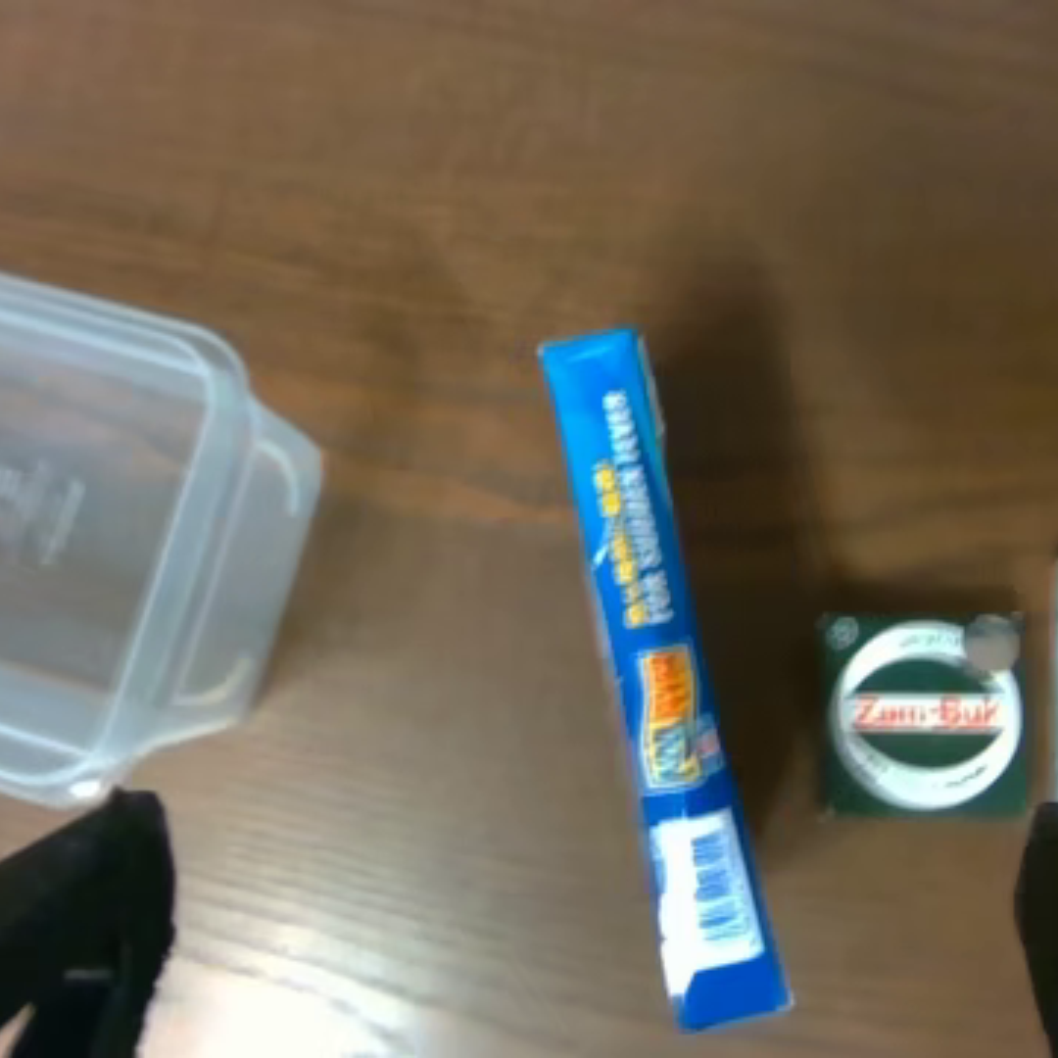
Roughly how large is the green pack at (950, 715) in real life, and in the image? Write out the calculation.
Actual span ≈ 6.1 cm
Opposite edges: (824, 715), (1024, 715)
Span in the image = 1024 - 824 = 200 px
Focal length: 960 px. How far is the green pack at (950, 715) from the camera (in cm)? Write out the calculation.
Distance from the camera = focal length · actual span / span in the image = 960 · 6.1 / 200 = 29.3 cm
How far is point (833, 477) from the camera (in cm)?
33.5
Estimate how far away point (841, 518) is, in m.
0.33
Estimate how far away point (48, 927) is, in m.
0.07
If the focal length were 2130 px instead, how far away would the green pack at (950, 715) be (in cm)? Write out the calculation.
Distance from the camera = focal length · actual span / span in the image = 2130 · 6.1 / 200 = 65.0 cm
